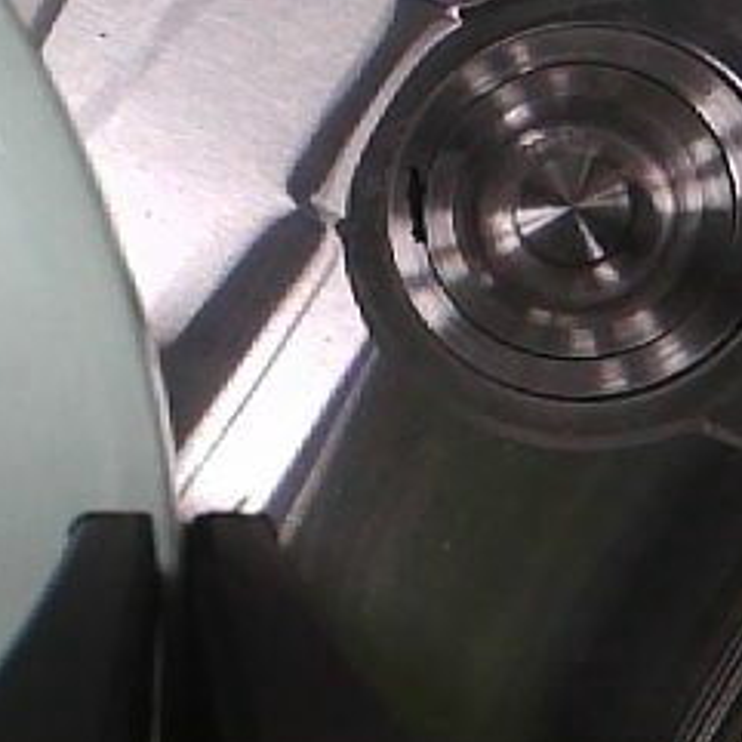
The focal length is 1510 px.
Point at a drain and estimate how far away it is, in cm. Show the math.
Position in the image: (571, 207)
Edge pixels: (453, 375), (691, 42)
Size in pixels = sqrt((691 - 453)**2 + (375 - 42)**2) = 409 px
Physical size ~ 11.3 cm
Distance from the camera = focal length * physical size / size in pixels = 1510 * 11.3 / 409 = 41.7 cm
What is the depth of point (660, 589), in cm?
39.8
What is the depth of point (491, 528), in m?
0.415
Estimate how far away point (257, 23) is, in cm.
46.2
